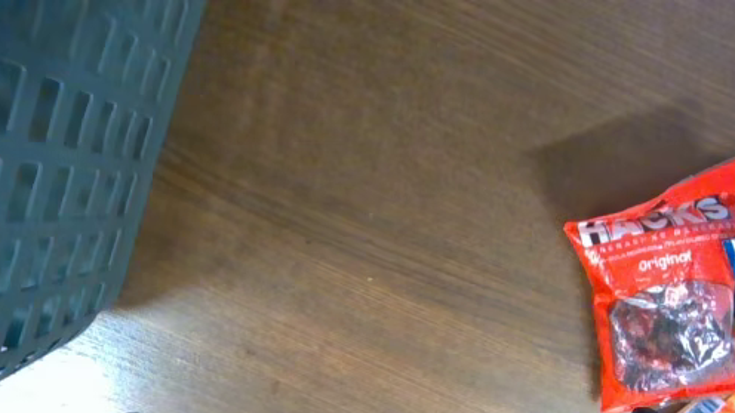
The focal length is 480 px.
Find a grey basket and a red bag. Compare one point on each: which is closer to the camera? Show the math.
Grey basket: at (49, 74), depth: about 19.7 cm
Red bag: at (674, 356), depth: about 30.8 cm
Compare the depths: 19.7 < 30.8
Closer: grey basket
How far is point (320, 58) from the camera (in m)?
0.338
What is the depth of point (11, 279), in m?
0.220
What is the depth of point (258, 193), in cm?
34.8
